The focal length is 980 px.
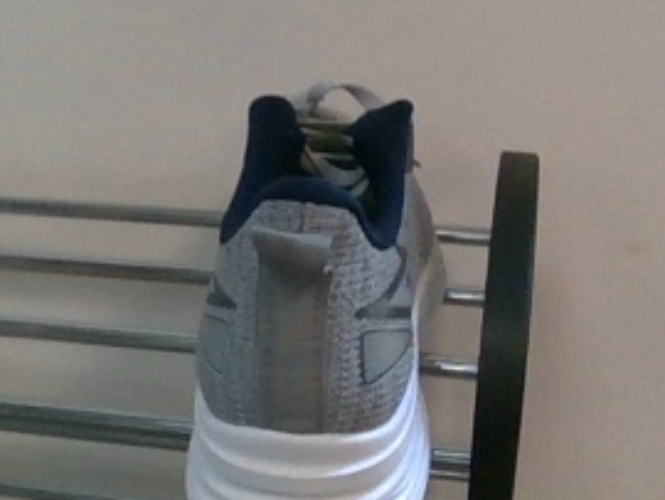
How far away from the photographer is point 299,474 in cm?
31.3

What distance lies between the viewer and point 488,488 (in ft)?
0.98

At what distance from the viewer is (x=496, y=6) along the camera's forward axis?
20.28 inches

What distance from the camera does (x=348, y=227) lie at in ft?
1.01

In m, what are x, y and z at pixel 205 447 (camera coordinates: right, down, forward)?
(-0.043, 0.067, 0.330)

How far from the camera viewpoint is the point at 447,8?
1.702 ft

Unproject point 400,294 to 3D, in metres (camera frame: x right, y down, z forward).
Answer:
(0.022, 0.015, 0.320)

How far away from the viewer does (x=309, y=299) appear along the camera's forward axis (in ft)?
0.99

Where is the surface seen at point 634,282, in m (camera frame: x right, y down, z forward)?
(0.174, 0.019, 0.567)

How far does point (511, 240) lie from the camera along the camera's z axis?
1.072 ft

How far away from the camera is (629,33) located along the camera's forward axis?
1.680 ft

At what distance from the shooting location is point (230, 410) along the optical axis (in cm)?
31.6
